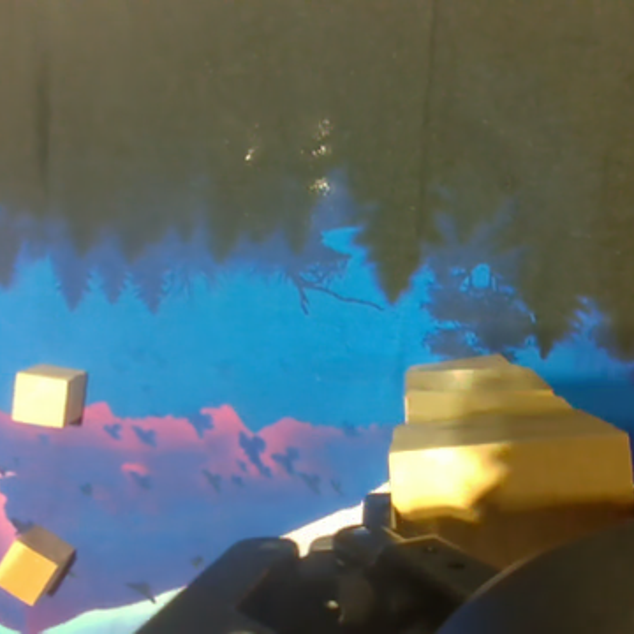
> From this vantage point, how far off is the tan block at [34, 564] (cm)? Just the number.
47
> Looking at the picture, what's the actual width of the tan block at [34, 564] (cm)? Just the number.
4
